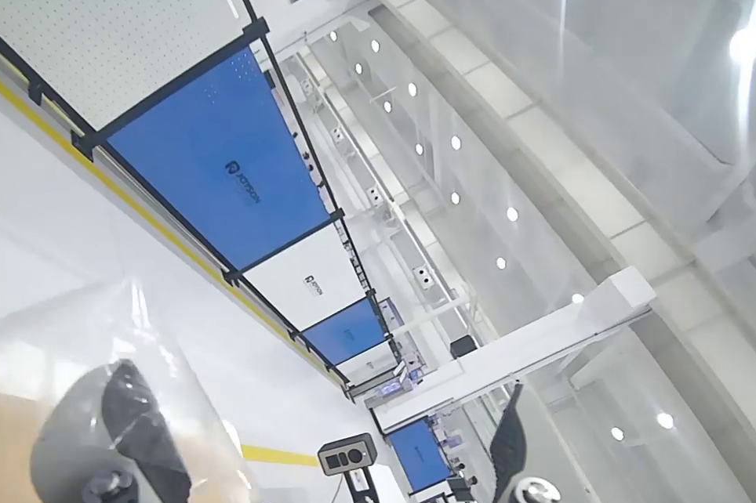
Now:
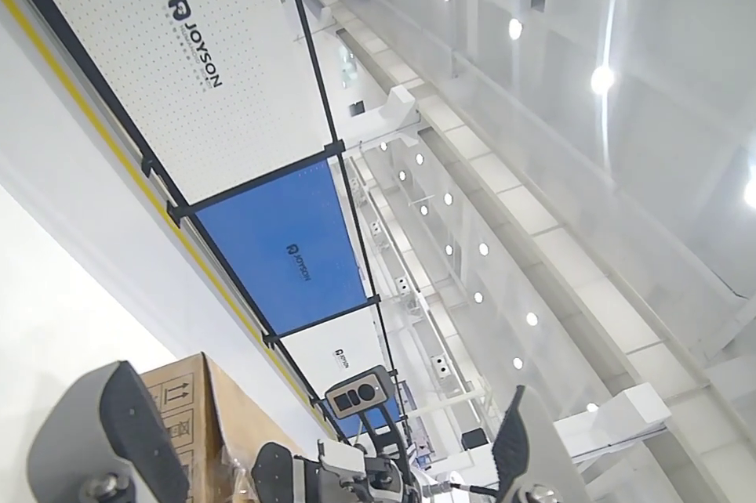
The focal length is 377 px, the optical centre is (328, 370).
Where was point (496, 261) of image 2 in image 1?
[470, 154]
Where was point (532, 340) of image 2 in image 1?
[513, 237]
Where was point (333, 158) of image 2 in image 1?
[257, 44]
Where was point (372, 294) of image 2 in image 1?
[335, 209]
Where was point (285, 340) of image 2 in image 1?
[248, 274]
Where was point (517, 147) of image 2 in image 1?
[480, 16]
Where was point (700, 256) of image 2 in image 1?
[684, 122]
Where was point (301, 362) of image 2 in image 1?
[271, 296]
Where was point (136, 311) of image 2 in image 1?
[53, 270]
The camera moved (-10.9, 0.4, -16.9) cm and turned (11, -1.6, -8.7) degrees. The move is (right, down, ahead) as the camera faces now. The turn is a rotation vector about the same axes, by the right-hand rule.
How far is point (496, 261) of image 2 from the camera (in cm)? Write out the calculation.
Same point in image 1: (470, 154)
Lens distortion: small
Without the rotation = (470, 154) rotated by (-11, 1.6, 8.7) degrees = (494, 262)
Shift in x = 494 - 496 = -2 px, too small to triangulate
Depth ≈ 660.3 cm
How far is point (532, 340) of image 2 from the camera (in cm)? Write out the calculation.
Same point in image 1: (513, 237)
Lens distortion: small
Without the rotation = (513, 237) rotated by (-11, 1.6, 8.7) degrees = (531, 341)
Shift in x = 531 - 532 = -1 px, too small to triangulate
Depth ≈ 635.7 cm
